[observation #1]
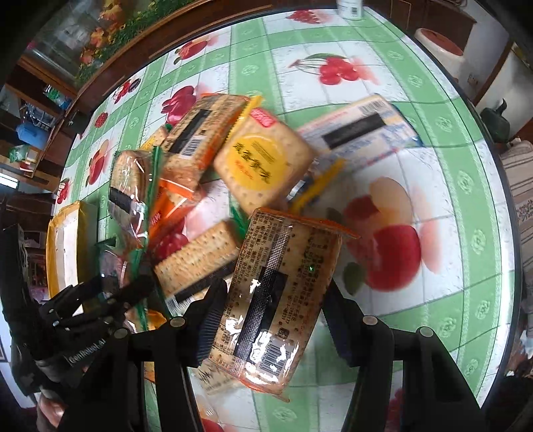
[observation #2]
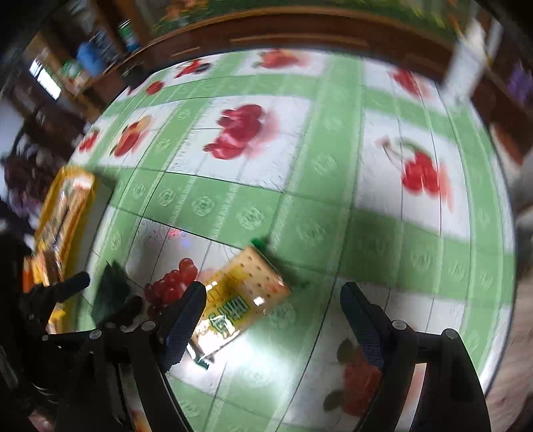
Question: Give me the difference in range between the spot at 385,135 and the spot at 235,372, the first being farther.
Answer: 1.8 inches

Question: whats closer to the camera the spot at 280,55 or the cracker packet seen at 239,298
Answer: The cracker packet seen at 239,298

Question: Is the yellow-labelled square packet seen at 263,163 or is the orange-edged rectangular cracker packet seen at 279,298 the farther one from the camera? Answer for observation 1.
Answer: The yellow-labelled square packet

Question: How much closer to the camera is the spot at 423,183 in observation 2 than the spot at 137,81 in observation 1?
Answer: 4.4 inches

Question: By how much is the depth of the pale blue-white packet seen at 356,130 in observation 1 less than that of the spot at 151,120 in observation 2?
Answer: 4.0 inches

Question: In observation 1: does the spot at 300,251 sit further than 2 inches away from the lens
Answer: Yep

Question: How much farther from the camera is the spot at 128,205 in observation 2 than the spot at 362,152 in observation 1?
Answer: 1.9 inches

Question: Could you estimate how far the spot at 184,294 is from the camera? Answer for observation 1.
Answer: 5.9 inches

